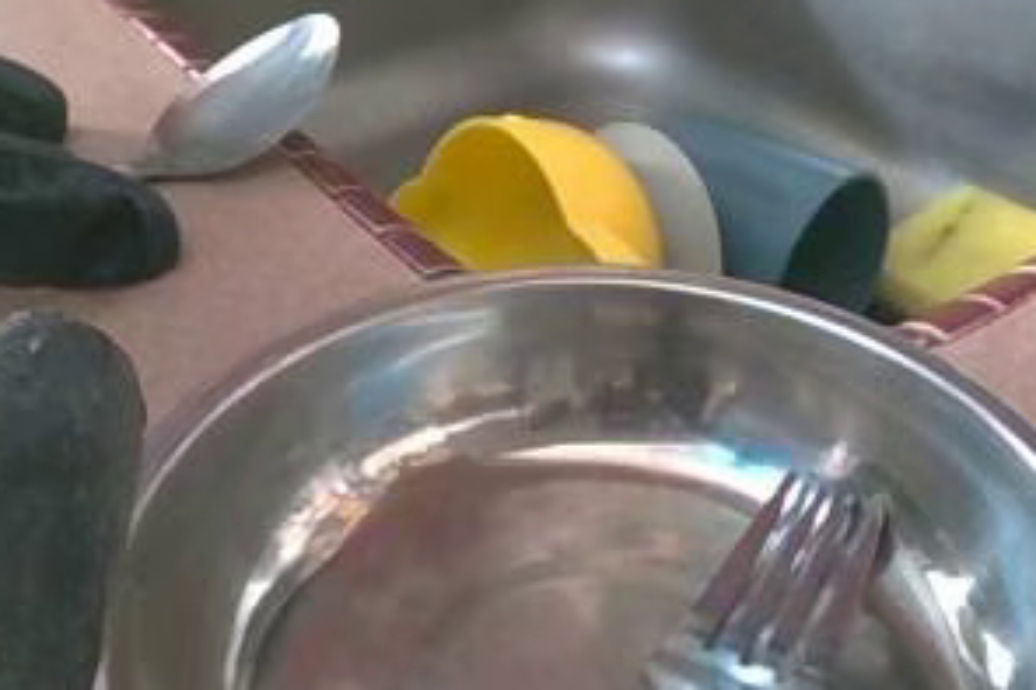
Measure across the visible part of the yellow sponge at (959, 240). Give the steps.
Physical size ≈ 6.2 cm
Endpoints: (880, 280), (1024, 208)
Apparent size = √((1024 - 880)² + (280 - 208)²) = 161 px
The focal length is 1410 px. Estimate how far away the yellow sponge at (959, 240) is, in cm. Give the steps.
Depth = focal length × physical size / apparent size = 1410 × 6.2 / 161 = 54.3 cm
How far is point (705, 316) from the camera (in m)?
0.239
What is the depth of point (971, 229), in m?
0.536
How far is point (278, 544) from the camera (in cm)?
21.6
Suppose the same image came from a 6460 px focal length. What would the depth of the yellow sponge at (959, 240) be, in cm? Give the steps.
Depth = focal length × physical size / apparent size = 6460 × 6.2 / 161 = 248.8 cm
